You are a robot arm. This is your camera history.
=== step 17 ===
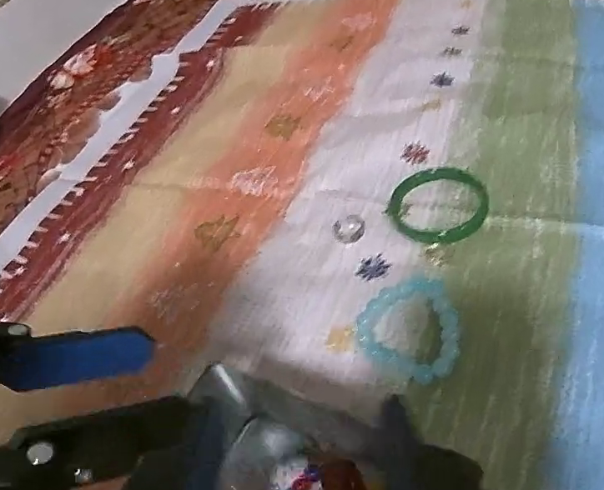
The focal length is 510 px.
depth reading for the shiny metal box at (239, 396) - 25.9 cm
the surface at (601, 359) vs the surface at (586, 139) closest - the surface at (601, 359)
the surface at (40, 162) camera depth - 58.5 cm
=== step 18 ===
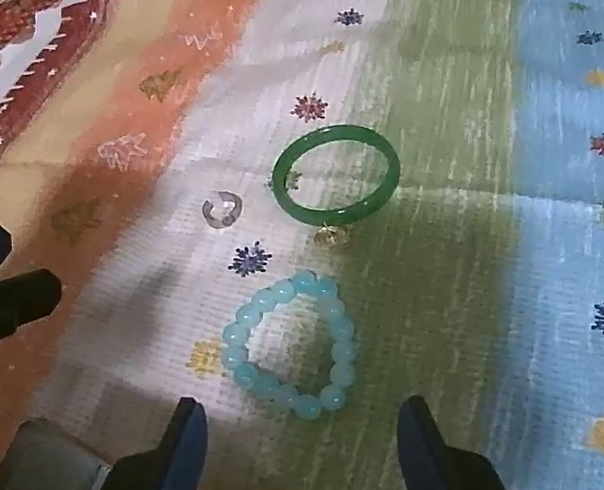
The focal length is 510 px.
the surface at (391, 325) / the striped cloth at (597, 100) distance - 21.2 cm
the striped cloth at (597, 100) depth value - 29.1 cm
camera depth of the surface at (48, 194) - 34.7 cm
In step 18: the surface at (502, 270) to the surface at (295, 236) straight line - 11.1 cm
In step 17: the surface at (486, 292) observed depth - 30.9 cm
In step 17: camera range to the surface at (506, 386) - 26.5 cm
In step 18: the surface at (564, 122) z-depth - 28.6 cm
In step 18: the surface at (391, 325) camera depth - 23.8 cm
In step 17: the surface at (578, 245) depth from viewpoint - 31.2 cm
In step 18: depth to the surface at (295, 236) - 27.9 cm
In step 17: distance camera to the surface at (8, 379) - 15.0 cm
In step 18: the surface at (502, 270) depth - 24.2 cm
